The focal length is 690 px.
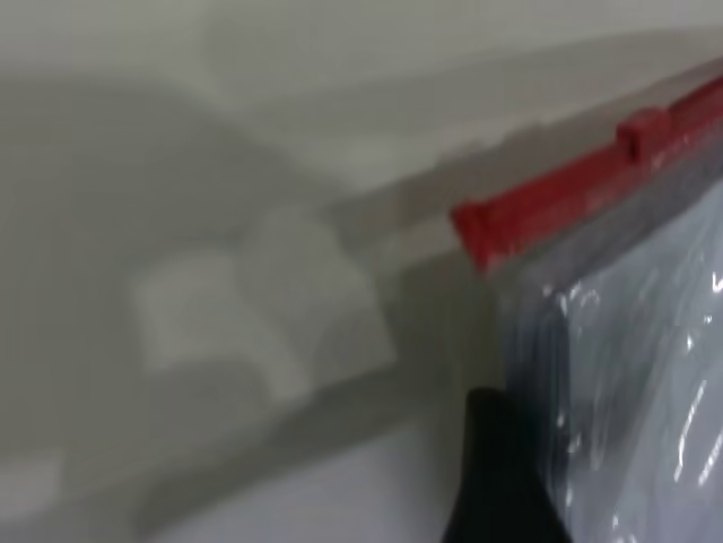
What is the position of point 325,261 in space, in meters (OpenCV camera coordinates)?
(-0.008, -0.003, 0.133)

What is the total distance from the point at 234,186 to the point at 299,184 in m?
0.013

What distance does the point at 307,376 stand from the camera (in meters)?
0.132

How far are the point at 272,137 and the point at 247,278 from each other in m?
0.026

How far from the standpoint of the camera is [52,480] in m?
0.114

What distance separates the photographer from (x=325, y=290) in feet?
0.436

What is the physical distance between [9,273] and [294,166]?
5.1 cm

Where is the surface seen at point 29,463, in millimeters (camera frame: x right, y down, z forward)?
(-55, 30, 112)

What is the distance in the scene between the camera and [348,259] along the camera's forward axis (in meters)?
0.135

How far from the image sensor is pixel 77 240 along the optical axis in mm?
112

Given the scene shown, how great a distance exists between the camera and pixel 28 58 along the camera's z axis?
11.0cm

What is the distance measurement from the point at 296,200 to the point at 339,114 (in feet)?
0.063

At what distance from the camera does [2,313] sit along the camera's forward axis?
0.354 ft

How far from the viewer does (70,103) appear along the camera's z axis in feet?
0.365

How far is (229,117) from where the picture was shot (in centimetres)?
12.2

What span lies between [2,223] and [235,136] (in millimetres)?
40

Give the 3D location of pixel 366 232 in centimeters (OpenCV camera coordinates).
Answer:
(-0.1, -0.9, 13.7)

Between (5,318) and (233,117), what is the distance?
50 millimetres
